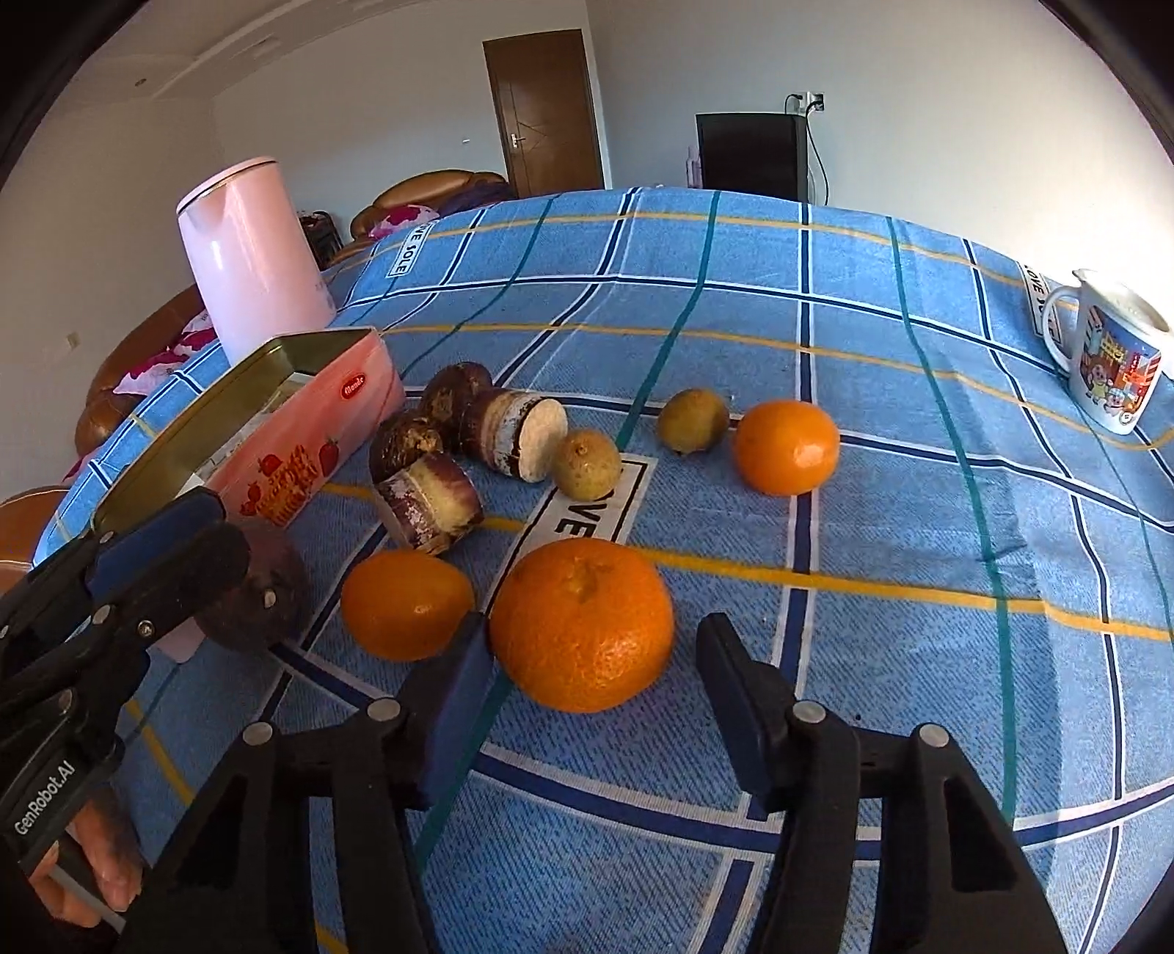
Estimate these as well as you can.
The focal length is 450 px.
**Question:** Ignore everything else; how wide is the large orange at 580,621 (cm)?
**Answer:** Approximately 4.3 cm.

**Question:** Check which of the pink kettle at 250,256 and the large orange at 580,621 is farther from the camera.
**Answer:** The pink kettle.

